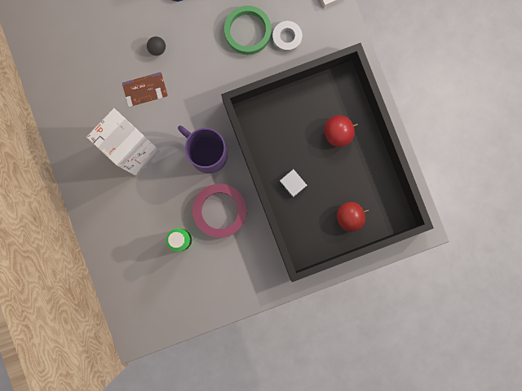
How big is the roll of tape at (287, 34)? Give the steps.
True span ≈ 6.4 cm
Edge pixels: (287, 21), (287, 51)
Span in pixels = 51 - 21 = 30 px
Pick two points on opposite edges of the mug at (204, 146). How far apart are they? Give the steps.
True span ≈ 9.0 cm
Edge pixels: (199, 128), (212, 172)
Span in pixels = √((212 - 199)² + (172 - 128)²) = 46 px
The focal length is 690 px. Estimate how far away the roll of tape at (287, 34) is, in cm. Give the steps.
Distance from the camera = focal length × true span / span in pixels = 690 × 6.4 / 30 = 147.2 cm
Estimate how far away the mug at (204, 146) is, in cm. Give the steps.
Distance from the camera = focal length × true span / span in pixels = 690 × 9.0 / 46 = 135.0 cm
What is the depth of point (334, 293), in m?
2.170
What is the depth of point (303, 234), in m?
1.435
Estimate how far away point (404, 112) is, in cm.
220.9
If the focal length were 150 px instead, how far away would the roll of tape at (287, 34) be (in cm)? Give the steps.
Distance from the camera = focal length × true span / span in pixels = 150 × 6.4 / 30 = 32.0 cm
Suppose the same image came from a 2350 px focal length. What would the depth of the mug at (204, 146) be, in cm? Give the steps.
Distance from the camera = focal length × true span / span in pixels = 2350 × 9.0 / 46 = 459.8 cm
